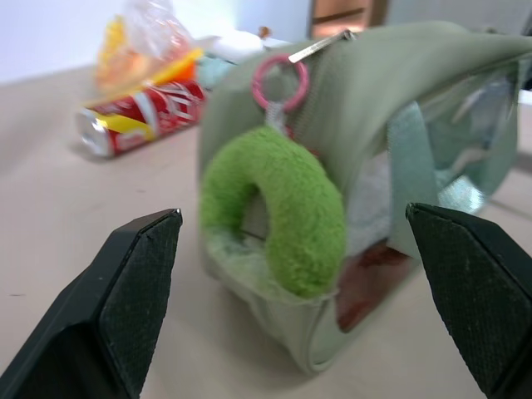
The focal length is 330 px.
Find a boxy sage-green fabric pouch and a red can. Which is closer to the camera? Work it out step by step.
Boxy sage-green fabric pouch: pixel (409, 108), depth ≈ 13.0 cm
Red can: pixel (115, 126), depth ≈ 32.2 cm
Compare the depths: 13.0 < 32.2
Closer to the camera: boxy sage-green fabric pouch
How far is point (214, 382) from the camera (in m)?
0.174
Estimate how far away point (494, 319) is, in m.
0.064
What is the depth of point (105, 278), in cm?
6.3
